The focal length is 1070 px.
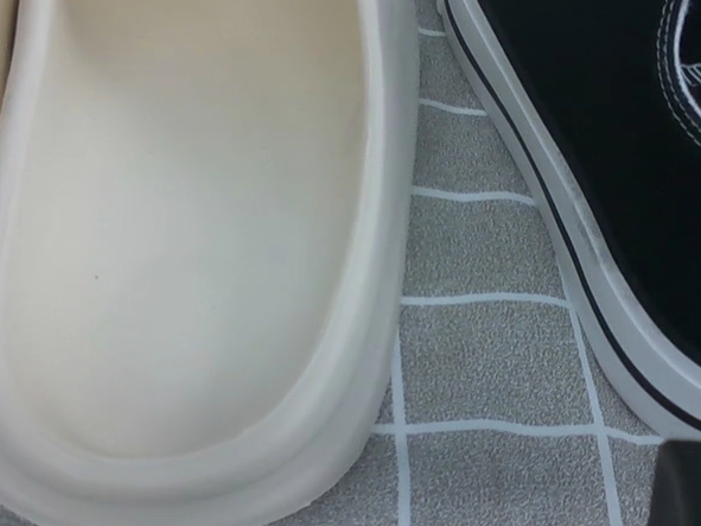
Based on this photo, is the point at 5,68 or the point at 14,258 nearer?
the point at 14,258

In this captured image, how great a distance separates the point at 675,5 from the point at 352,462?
12.2 centimetres

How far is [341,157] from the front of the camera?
0.856ft

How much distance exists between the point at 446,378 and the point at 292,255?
4.6cm

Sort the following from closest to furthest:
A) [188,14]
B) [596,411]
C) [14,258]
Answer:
[14,258] → [596,411] → [188,14]

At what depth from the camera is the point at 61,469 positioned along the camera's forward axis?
0.605ft

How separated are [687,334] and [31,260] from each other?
0.138 meters

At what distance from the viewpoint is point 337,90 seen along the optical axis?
0.276 metres

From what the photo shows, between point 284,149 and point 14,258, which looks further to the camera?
point 284,149

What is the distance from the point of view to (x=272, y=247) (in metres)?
0.246

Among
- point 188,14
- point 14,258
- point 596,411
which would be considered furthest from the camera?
point 188,14

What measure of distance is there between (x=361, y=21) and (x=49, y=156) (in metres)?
0.078

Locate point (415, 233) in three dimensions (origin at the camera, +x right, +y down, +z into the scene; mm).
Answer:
(17, -8, 283)

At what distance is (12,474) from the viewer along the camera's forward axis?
0.189m

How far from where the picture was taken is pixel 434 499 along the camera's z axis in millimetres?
226

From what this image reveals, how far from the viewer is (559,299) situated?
0.274 metres

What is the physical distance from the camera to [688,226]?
0.734ft

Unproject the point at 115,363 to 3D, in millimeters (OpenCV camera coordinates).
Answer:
(-47, 20, 219)

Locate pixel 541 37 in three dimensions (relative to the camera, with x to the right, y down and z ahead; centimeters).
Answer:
(5.0, -5.9, 27.6)

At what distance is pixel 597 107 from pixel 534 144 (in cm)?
3.0

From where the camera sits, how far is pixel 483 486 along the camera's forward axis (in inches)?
9.08

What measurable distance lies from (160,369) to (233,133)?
0.076 m
